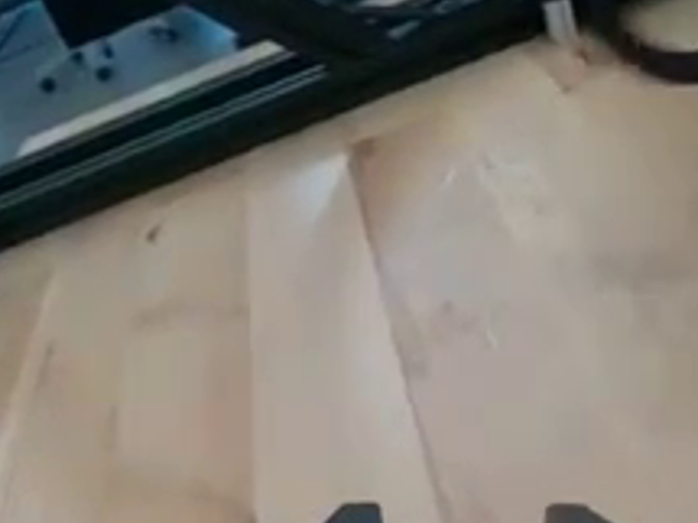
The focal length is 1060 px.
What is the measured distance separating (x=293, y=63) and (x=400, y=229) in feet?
0.55

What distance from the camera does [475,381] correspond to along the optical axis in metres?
0.28

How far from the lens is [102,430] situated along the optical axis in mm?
328

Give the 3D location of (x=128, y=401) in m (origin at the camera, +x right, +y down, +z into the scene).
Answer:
(-0.071, 0.045, 0.339)

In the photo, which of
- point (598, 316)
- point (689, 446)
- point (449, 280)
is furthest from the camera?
point (449, 280)

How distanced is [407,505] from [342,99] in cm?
27.9

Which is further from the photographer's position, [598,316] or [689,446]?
[598,316]

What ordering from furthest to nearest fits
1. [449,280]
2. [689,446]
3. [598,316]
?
[449,280] → [598,316] → [689,446]

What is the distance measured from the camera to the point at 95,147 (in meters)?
0.54

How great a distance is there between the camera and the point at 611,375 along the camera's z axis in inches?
10.25

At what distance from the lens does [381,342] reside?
312 mm

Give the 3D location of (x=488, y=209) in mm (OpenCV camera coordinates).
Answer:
(47, -17, 361)

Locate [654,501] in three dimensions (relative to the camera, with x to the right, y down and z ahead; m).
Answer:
(0.065, 0.051, 0.219)

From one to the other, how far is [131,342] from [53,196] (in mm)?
153

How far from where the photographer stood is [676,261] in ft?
0.96

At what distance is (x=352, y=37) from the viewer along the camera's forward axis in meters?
0.49

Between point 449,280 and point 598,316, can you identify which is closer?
point 598,316

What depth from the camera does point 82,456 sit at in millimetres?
319

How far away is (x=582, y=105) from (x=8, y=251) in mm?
274

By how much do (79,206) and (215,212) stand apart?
0.285 ft

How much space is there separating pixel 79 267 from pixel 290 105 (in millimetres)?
121

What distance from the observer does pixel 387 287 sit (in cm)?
34.0
